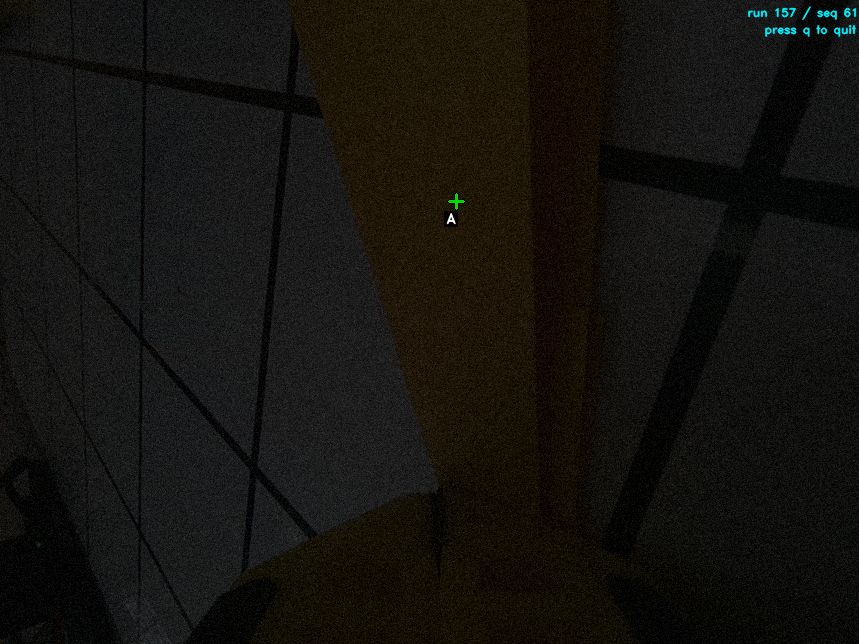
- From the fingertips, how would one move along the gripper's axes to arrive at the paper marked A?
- Right by 0.2 cm, then up by 5.5 cm, then forward by 0.7 cm
